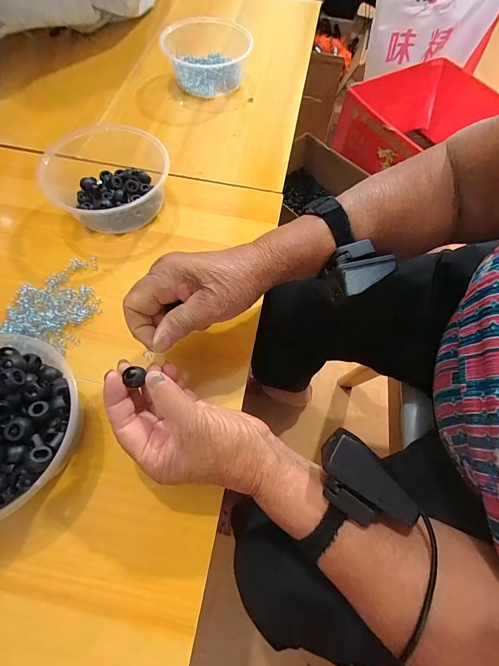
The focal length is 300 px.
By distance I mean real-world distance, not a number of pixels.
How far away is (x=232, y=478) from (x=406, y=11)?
1.167 metres

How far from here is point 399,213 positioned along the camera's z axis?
0.258 metres

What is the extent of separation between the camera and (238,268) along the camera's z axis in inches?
9.40

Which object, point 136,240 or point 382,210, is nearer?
point 382,210

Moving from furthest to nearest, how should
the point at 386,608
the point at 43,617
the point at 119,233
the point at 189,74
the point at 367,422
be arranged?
the point at 367,422
the point at 189,74
the point at 119,233
the point at 43,617
the point at 386,608

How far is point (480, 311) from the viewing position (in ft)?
0.749

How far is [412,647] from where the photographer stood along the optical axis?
191 mm

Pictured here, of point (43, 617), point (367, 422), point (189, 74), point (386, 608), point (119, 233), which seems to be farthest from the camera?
point (367, 422)

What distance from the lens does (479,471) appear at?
8.56 inches

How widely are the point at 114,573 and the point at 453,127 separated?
1.352 metres

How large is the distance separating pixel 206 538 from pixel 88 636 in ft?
0.331

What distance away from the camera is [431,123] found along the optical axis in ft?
3.152

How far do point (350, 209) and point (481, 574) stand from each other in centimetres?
28.4

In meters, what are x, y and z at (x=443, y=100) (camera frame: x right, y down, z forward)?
(0.588, -0.702, 0.912)

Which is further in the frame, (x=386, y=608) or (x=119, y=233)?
(x=119, y=233)

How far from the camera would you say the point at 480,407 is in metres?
0.221

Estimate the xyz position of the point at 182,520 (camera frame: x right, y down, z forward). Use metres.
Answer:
(-0.056, 0.157, 0.253)

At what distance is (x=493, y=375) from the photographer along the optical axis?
0.679 ft

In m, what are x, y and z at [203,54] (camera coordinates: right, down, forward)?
(-0.080, -0.479, 0.518)

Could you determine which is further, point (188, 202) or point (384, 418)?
point (384, 418)

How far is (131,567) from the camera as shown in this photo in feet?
0.780

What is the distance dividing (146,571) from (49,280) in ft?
0.988

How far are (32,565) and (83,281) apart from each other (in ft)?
0.866
